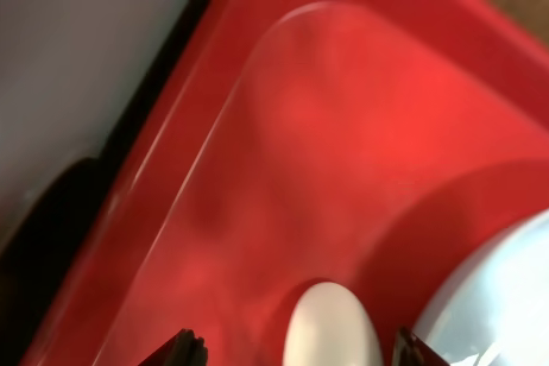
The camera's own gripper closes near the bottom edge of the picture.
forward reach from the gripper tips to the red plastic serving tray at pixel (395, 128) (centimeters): 6.5
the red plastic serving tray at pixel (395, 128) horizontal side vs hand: right
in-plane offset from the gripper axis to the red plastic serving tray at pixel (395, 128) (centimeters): right by 3.5, then up by 4.0
